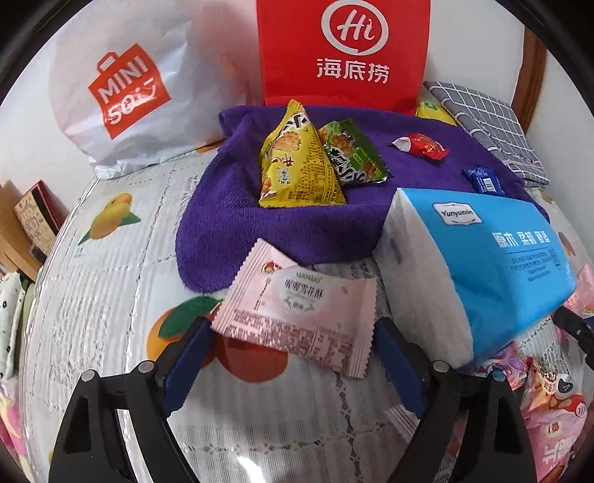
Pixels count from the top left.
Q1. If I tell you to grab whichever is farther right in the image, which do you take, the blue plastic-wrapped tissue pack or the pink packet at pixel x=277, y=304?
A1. the blue plastic-wrapped tissue pack

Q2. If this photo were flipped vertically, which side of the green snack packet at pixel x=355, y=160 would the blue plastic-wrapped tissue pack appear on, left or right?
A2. right

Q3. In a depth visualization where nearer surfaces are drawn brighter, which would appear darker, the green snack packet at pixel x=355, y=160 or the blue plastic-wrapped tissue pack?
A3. the green snack packet

